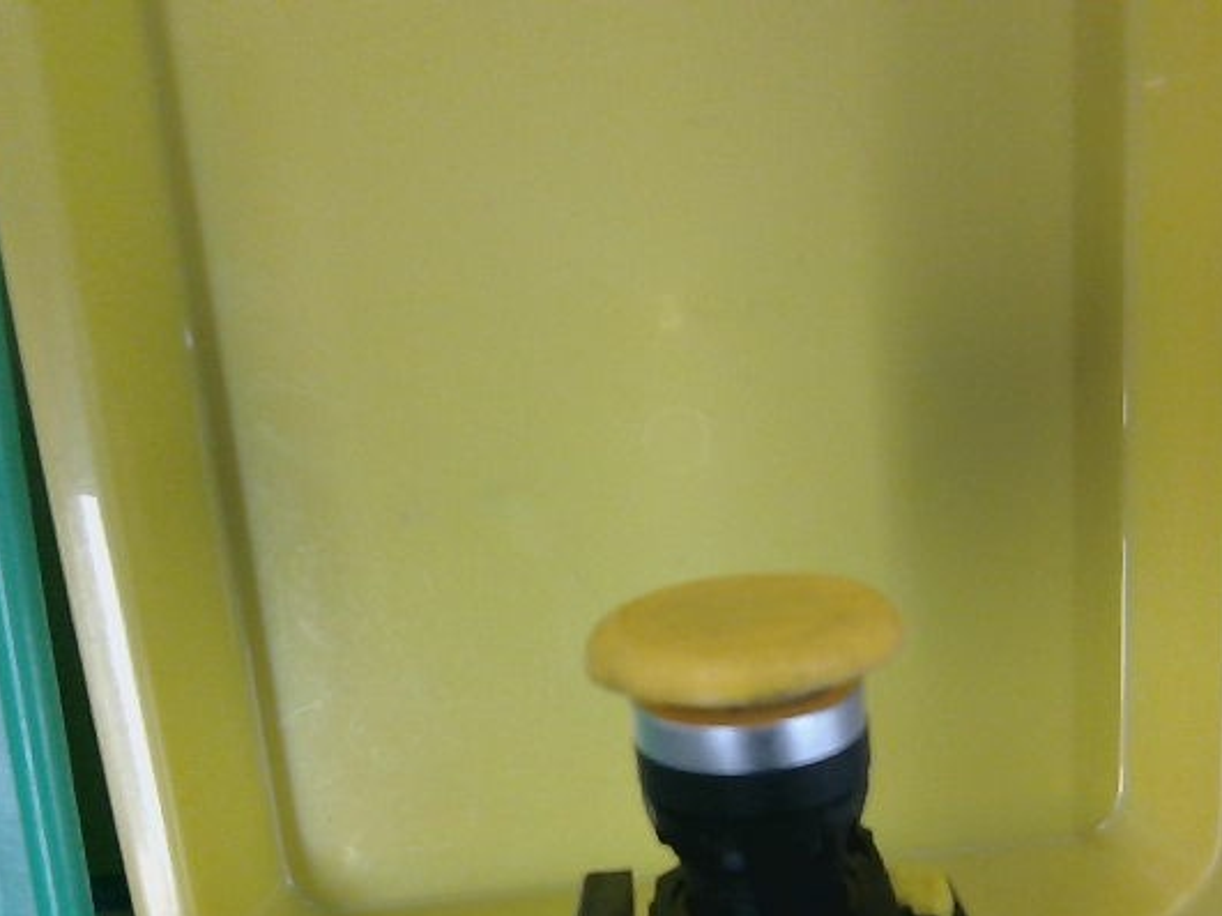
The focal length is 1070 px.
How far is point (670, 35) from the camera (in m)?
0.24
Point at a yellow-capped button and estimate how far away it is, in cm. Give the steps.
Pixel: (730, 643)
Edge pixels: (587, 653), (901, 631)
Size in pixels = √((901 - 587)² + (653 - 631)²) = 315 px
Real size ≈ 4.2 cm
Distance from the camera = focal length × real size / size in pixels = 1070 × 4.2 / 315 = 14.3 cm
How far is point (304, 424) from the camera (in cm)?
24.9
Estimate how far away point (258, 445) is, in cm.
25.0
